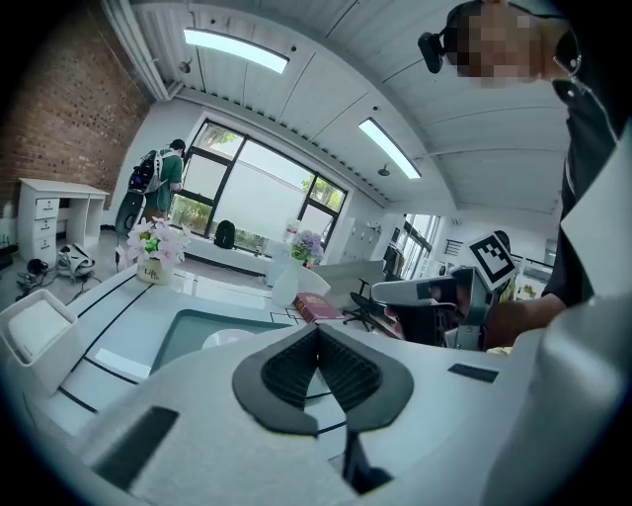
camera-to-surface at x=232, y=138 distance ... 2.34 m.
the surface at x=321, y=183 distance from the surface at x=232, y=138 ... 2.15 m.
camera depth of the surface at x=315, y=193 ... 3.31 m.
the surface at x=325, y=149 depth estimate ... 2.74 m.
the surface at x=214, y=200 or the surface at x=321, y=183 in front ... The surface at x=214, y=200.
